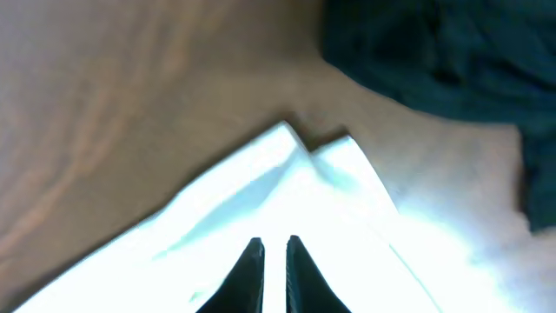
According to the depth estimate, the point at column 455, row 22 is 13.4 cm from the camera.
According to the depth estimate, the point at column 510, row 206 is 16.4 cm from the camera.
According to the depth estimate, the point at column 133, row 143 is 21.4 cm from the camera.
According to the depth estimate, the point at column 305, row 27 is 17.0 cm from the camera.
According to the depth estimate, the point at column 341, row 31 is 15.6 cm from the camera.
